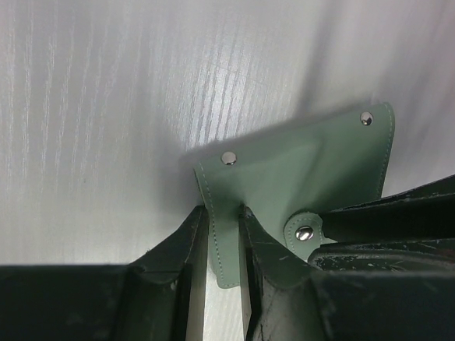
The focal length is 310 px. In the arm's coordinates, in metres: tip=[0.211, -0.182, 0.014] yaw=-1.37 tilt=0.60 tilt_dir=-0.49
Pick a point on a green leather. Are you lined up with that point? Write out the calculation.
Green leather: at (327, 164)
Where the gripper would land if it went straight down: (223, 214)
Offset right in the picture ≈ 0.052 m
Offset up in the picture ≈ 0.021 m
Picture right, in the arm's axes = (cos(yaw), sin(yaw)) = (cos(-1.37), sin(-1.37)) = (0.199, -0.980)
Picture up, in the arm's axes = (-sin(yaw), cos(yaw)) = (0.980, 0.199)
Move = offset right × picture right + offset up × picture up = 0.052 × (0.199, -0.980) + 0.021 × (0.980, 0.199) = (0.031, -0.047) m
New position = tip + move = (0.211, -0.182) + (0.031, -0.047) = (0.242, -0.229) m
Length of the move = √(0.031² + (-0.047)²) = 0.056 m
Lined up (within 0.02 m)? 0.056 ≥ 0.02, so no
